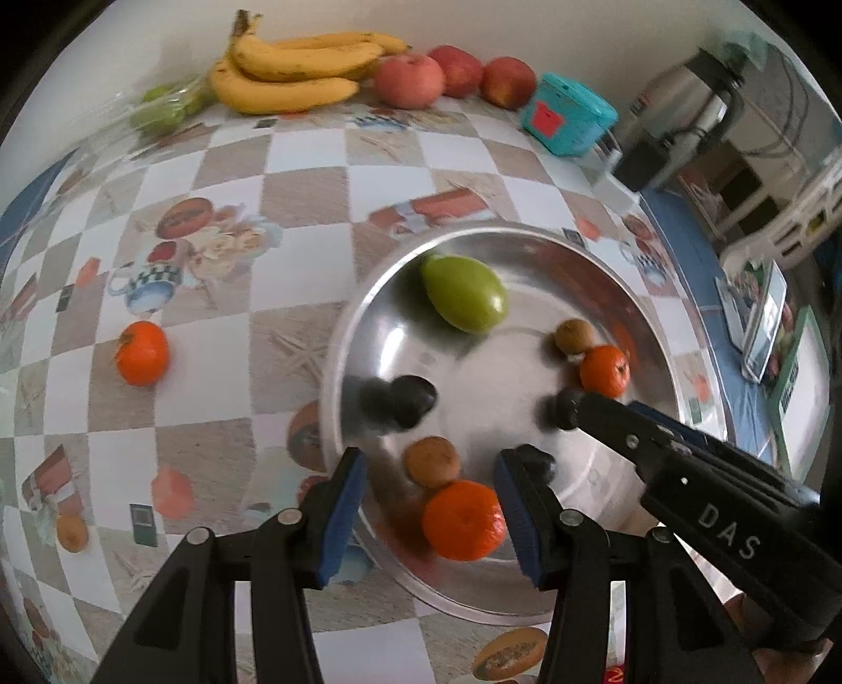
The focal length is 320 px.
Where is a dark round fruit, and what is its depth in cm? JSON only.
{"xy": [413, 395], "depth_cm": 15.7}
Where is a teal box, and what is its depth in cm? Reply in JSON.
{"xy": [565, 114], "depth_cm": 24.1}
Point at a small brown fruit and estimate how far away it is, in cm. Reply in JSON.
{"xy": [574, 335], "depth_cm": 18.9}
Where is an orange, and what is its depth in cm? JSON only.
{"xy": [463, 523], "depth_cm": 13.1}
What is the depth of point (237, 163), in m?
0.195
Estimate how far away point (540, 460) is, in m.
0.159
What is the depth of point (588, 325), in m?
0.190
